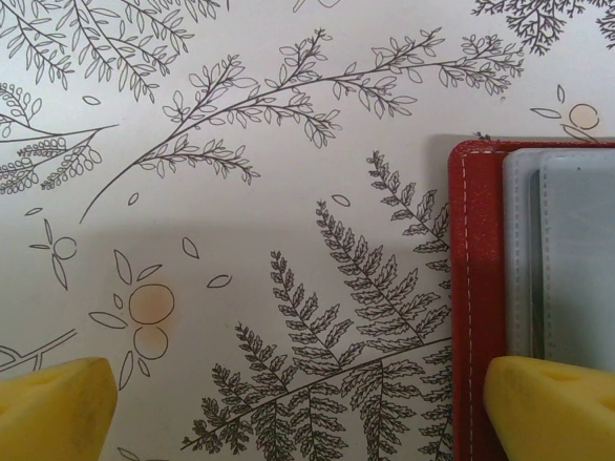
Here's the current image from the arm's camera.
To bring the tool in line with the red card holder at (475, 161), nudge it right.
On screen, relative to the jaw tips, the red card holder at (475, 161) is higher.
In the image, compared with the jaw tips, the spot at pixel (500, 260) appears higher.
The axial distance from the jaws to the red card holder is 1 inch.
